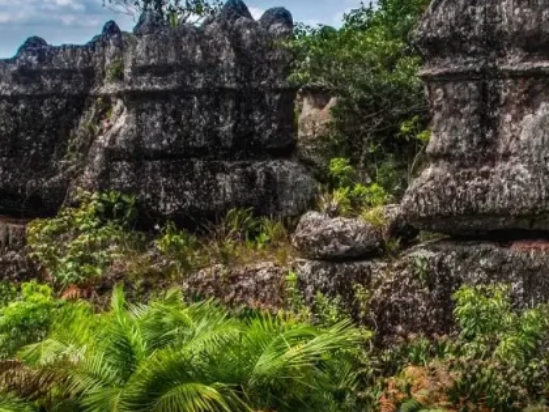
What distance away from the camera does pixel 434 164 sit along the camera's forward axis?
1007cm

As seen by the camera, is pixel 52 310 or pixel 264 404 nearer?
pixel 264 404

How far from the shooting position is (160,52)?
44.5 feet

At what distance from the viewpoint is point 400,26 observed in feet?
53.7

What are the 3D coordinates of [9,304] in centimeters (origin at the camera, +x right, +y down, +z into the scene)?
(-263, 100, 1056)

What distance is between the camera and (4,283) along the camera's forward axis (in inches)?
535

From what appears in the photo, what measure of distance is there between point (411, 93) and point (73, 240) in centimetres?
499

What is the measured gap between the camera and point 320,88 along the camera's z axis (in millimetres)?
15405

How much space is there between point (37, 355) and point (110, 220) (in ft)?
15.3

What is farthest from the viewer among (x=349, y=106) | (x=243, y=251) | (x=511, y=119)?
(x=349, y=106)

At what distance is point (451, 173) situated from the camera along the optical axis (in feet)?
32.0

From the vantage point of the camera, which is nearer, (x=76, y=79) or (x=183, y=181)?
(x=183, y=181)

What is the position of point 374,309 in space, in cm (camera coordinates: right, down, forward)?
(98, 101, 982)

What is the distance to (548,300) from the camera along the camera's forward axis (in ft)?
29.8

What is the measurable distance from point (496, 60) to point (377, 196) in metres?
2.67

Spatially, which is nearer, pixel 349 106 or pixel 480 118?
pixel 480 118

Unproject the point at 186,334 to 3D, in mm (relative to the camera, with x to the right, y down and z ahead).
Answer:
(-732, 1078, 8585)

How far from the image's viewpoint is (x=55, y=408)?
8196mm

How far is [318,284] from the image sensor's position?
33.6 ft

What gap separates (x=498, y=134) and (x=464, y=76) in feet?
2.24

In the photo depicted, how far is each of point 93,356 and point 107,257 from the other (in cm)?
429

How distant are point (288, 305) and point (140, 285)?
2.39 m

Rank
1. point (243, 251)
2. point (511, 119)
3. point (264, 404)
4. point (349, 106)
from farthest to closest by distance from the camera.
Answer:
point (349, 106) > point (243, 251) > point (511, 119) > point (264, 404)
